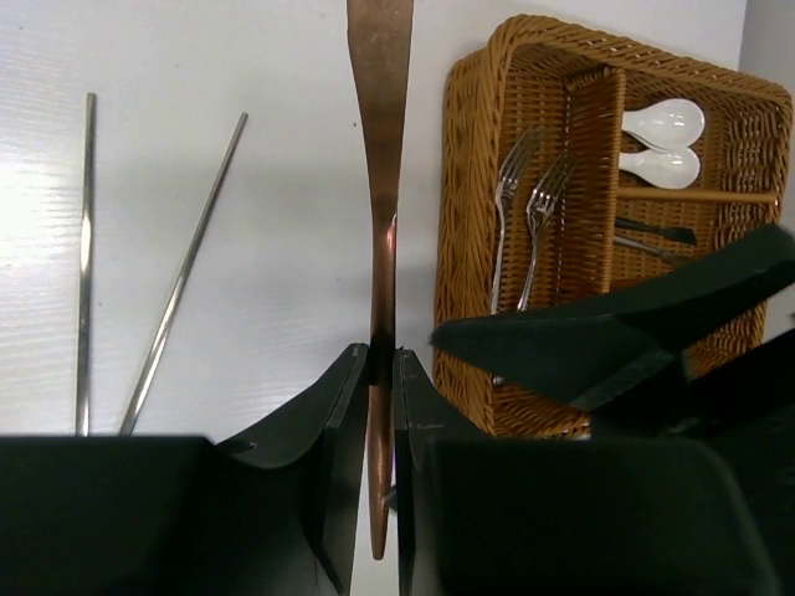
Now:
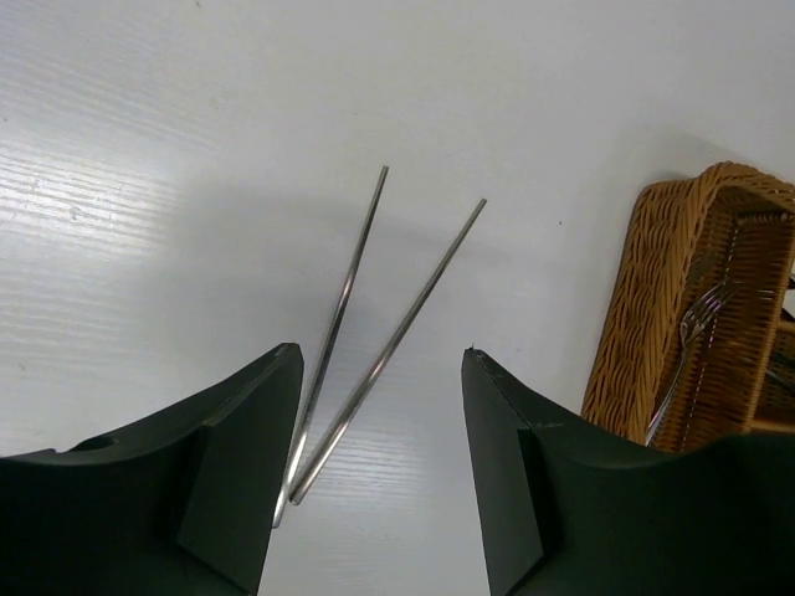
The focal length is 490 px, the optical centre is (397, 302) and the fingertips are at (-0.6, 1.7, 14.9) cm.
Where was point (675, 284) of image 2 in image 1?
[484, 170]
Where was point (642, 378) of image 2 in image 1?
[471, 279]
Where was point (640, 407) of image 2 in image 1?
[473, 310]
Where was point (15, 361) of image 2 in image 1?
out of view
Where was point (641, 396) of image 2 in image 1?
[472, 299]
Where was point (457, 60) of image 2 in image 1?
out of view
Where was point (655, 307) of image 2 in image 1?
[470, 199]
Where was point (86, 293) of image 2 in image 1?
out of view
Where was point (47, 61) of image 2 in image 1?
out of view
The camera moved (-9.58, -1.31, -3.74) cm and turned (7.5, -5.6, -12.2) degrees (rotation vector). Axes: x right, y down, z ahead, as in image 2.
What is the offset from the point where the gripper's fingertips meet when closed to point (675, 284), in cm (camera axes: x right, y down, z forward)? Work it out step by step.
Match in image 1: (484, 170)
Lens distortion: small
With the camera's turn undone = (484, 170) rotated by (-7.5, 5.6, 12.2) degrees = (551, 260)
Shift in x = 551 - 675 = -124 px
Pixels from centre = 551 - 397 = 154 px
Depth = (focal length * move right - pixels from centre * move ahead) / shift = (490 * (-9.58) - 154 * (-3.74)) / (-124) = (-4694.2 - (-575.96)) / (-124) = -4118.24 / (-124) = 33.2 cm
Right of the camera ~ 19.1 cm
Down from the camera ~ -1.2 cm
Offset = (right, down, depth) - fingertips = (19.1, -1.2, 33.2) - (-0.6, 1.7, 14.9) = (19.7, -2.9, 18.3) cm
Between the fingers? no
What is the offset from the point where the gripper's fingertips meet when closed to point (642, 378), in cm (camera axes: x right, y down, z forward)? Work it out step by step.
Match in image 1: (471, 279)
Lens distortion: small
With the camera's turn undone = (471, 279) rotated by (-7.5, 5.6, 12.2) degrees = (517, 365)
Shift in x = 517 - 642 = -125 px
Pixels from centre = 517 - 397 = 120 px
Depth = (focal length * move right - pixels from centre * move ahead) / shift = (490 * (-9.58) - 120 * (-3.74)) / (-125) = (-4694.2 - (-448.8)) / (-125) = -4245.4 / (-125) = 34.0 cm
Right of the camera ~ 17.2 cm
Down from the camera ~ 5.3 cm
Offset = (right, down, depth) - fingertips = (17.2, 5.3, 34.0) - (-0.6, 1.7, 14.9) = (17.8, 3.6, 19.1) cm
Between the fingers? no
